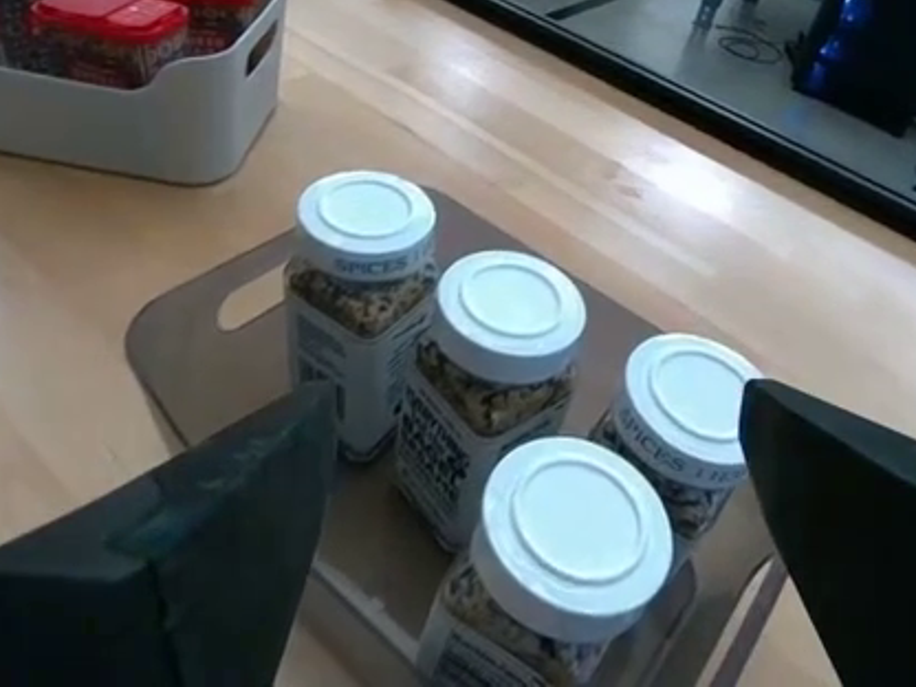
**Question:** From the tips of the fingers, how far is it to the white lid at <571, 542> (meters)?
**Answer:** 0.062 m

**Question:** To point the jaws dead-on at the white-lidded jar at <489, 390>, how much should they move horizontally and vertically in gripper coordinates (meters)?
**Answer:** left by 0.008 m; down by 0.046 m

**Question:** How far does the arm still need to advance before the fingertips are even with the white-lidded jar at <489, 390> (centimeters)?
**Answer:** 9.1 cm

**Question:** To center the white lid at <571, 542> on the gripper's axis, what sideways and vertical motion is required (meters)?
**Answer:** right by 0.009 m; down by 0.052 m

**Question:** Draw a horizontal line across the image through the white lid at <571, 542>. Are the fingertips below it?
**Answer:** no

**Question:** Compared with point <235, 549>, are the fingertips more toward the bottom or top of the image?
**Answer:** top

